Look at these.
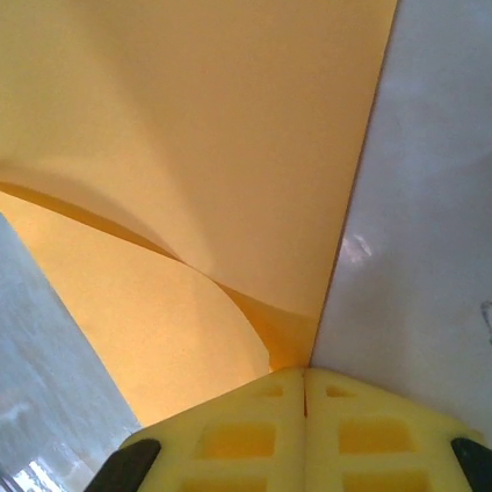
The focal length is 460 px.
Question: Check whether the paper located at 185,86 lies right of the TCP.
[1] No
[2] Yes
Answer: [1] No

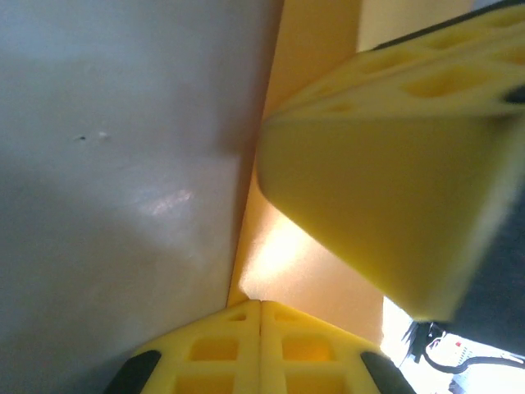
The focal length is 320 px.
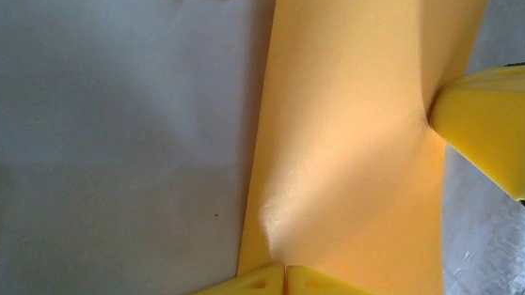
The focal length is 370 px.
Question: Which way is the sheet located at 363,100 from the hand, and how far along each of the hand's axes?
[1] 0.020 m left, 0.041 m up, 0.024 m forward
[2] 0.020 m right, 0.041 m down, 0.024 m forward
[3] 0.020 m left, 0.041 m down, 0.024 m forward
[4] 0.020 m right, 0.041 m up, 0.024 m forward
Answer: [4] 0.020 m right, 0.041 m up, 0.024 m forward

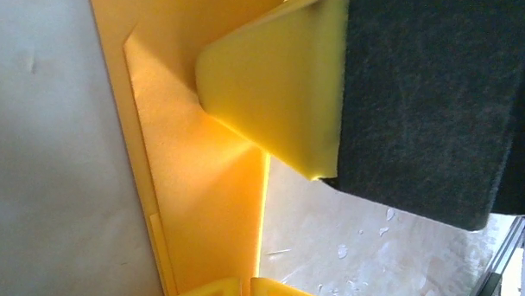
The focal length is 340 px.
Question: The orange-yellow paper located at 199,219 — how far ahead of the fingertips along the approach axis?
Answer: 0.006 m.

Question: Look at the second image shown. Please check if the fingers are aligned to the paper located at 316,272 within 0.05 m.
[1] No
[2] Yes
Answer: [2] Yes

